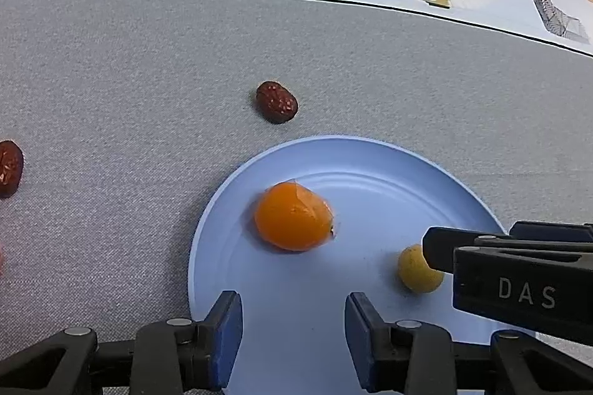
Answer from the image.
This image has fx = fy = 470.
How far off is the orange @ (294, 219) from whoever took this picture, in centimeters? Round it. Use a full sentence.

Seen from the camera, the orange @ (294, 219) lies at a depth of 24cm.

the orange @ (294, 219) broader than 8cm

No

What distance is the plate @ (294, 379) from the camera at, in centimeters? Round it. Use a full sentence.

The z-distance from the camera to the plate @ (294, 379) is 21cm.

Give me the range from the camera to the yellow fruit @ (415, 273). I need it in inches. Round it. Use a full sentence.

Measured from the camera, the yellow fruit @ (415, 273) is 10in away.

